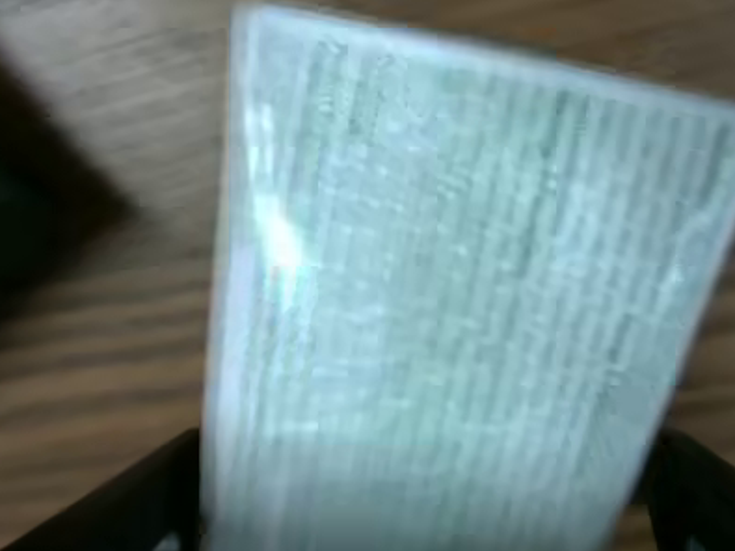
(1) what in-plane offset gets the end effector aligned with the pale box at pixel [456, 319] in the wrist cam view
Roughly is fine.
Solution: Right: 0 inches, up: 1 inch.
